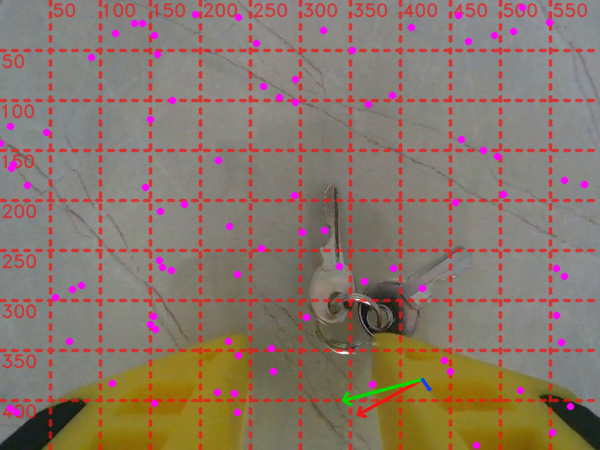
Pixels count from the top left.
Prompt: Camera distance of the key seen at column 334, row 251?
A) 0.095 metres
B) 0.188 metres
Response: A) 0.095 metres

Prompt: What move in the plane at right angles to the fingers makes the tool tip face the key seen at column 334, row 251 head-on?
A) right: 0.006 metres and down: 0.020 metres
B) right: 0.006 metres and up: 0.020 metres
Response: B) right: 0.006 metres and up: 0.020 metres

